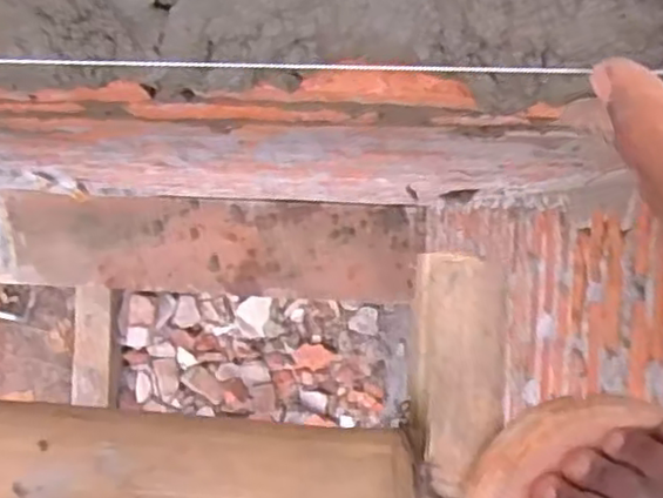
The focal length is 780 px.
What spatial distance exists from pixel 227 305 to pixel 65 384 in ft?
2.375

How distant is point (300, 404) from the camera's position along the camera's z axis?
8.033 ft

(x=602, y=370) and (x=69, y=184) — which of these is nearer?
(x=602, y=370)

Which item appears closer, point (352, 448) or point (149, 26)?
point (149, 26)

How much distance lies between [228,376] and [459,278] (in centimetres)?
213.2

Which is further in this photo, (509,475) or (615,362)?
(615,362)

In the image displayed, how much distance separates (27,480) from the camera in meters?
0.399

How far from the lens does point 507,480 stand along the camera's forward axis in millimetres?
382

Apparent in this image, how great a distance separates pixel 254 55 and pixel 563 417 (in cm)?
22.4

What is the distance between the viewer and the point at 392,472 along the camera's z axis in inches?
16.49

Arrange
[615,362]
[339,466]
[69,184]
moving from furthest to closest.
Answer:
[69,184], [615,362], [339,466]

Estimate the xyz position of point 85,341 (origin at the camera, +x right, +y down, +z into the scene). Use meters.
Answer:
(-0.776, 0.291, 2.399)

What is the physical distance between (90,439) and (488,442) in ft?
0.665

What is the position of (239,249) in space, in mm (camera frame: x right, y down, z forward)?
(-277, 2, 2328)

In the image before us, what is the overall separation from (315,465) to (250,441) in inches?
1.43

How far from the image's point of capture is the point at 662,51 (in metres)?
0.342

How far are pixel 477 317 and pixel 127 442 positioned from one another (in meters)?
0.190

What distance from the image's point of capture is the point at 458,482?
40.0cm

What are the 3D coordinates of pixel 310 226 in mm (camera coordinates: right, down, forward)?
(-67, -68, 2328)

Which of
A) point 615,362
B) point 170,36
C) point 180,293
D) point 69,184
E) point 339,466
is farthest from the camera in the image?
point 180,293

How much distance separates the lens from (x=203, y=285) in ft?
7.960

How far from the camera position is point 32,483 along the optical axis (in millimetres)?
400

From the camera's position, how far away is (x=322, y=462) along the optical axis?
1.387 feet
